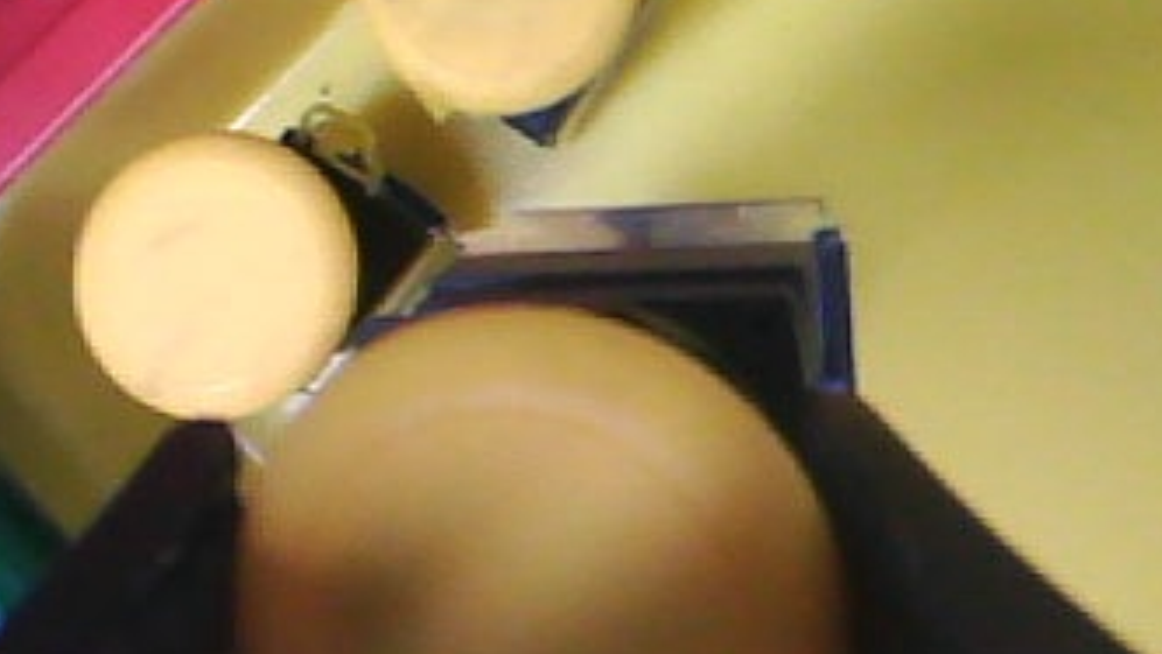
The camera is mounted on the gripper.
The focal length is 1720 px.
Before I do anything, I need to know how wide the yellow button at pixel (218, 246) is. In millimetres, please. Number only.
38

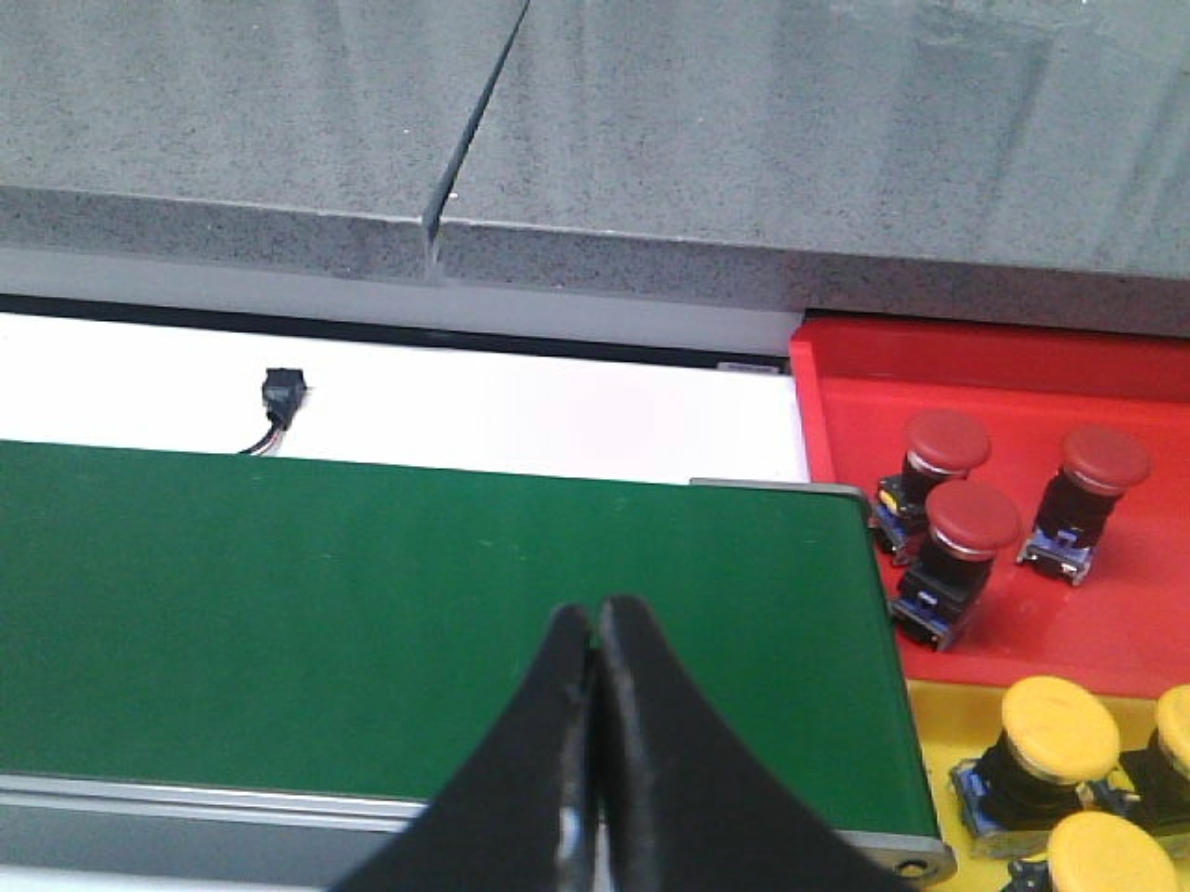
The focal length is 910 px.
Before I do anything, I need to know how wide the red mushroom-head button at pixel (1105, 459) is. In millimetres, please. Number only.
35

